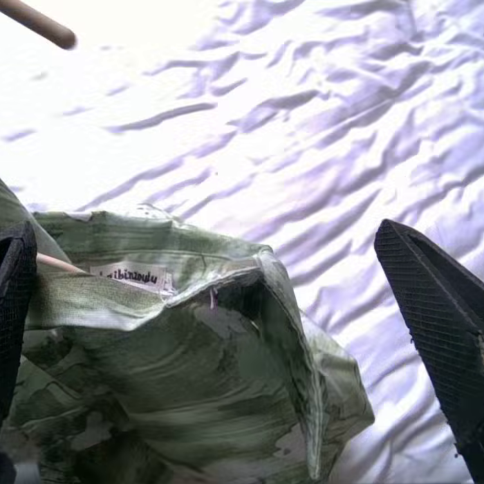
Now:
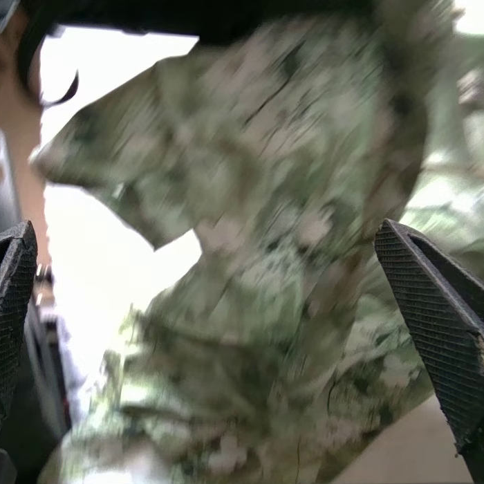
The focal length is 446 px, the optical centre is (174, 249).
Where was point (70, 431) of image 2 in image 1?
out of view
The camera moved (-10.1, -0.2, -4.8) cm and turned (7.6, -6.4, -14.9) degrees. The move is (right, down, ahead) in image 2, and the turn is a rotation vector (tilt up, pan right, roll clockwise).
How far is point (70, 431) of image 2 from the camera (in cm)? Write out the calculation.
Match in image 1: out of view, so can't triangulate
Depth by eye: about 53.7 cm
